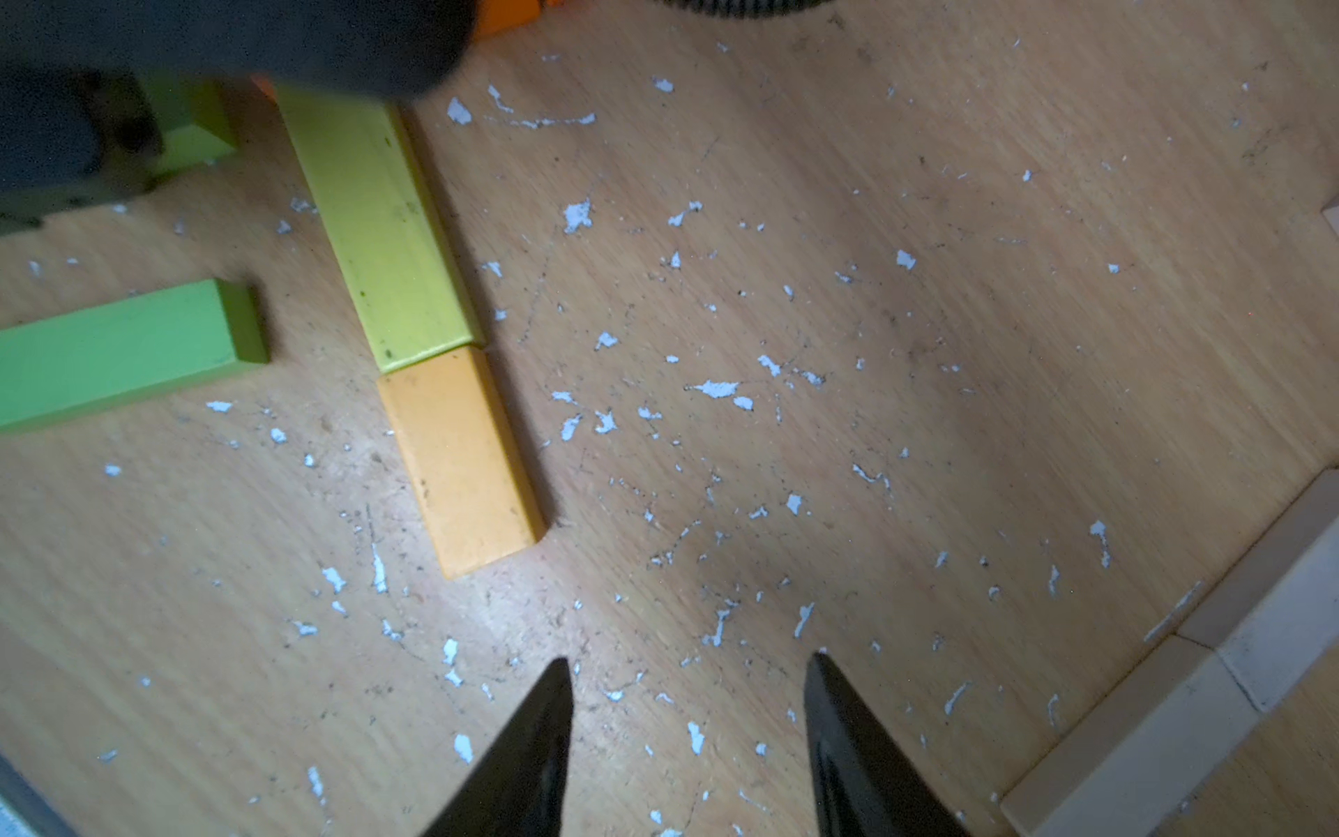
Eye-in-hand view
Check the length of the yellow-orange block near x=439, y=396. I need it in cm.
5.9 cm
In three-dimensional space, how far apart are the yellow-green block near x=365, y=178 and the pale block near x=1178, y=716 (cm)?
31.1 cm
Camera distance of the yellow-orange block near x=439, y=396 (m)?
0.139 m
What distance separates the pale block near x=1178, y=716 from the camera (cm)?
16.0 cm
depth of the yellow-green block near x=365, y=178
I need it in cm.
14.0 cm
